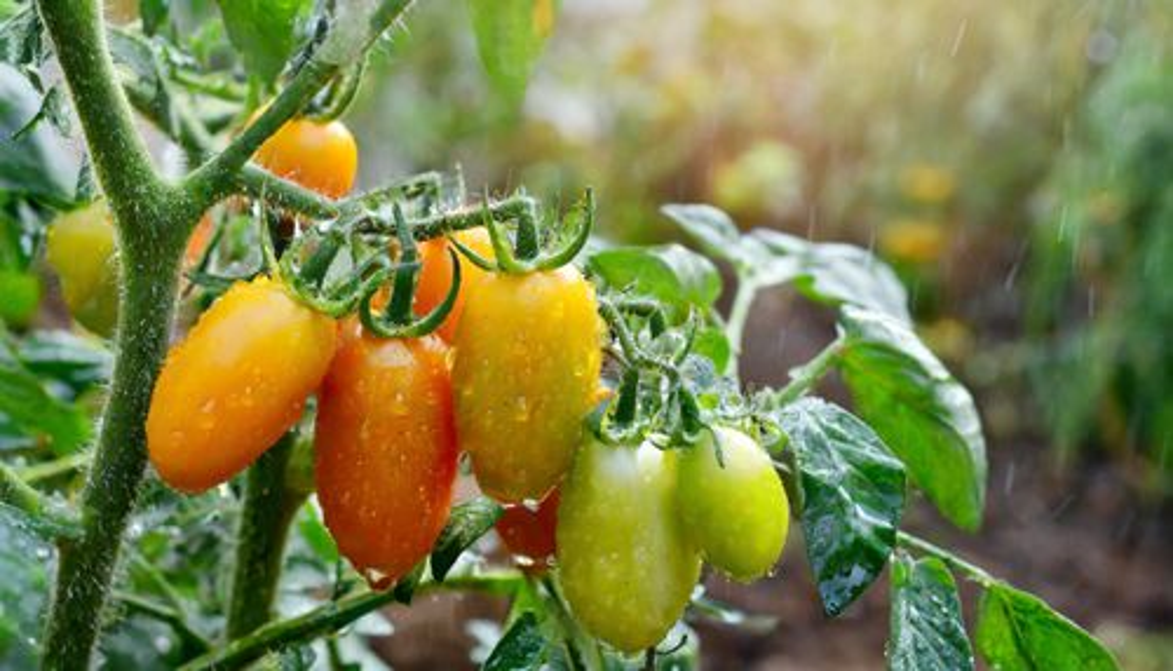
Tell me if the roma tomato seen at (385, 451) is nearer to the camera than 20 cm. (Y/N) N
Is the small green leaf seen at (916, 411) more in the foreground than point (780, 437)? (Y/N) N
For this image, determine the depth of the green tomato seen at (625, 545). In camera coordinates, the green tomato seen at (625, 545) has a depth of 43.6 cm.
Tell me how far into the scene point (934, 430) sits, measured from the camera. Point (934, 430) has a depth from the camera of 53.1 cm.
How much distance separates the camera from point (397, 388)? The range from the camera to point (397, 388) is 43.0 cm.
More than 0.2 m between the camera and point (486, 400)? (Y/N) Y
